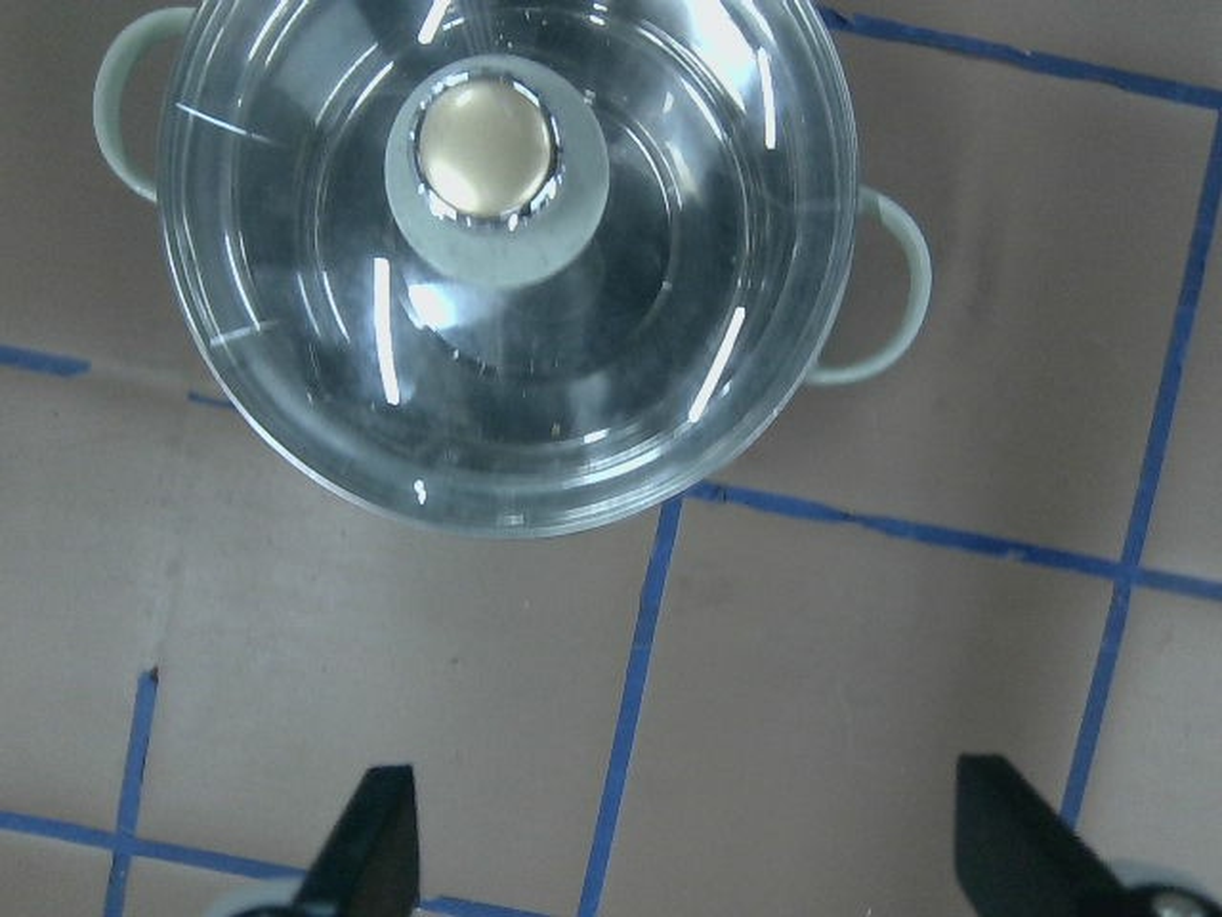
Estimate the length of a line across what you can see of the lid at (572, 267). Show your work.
Real size ≈ 23.5 cm
Opposite edges: (172, 267), (846, 267)
Size in pixels = 846 - 172 = 674 px
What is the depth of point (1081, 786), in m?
0.461
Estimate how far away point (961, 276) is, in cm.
44.4
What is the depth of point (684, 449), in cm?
32.2
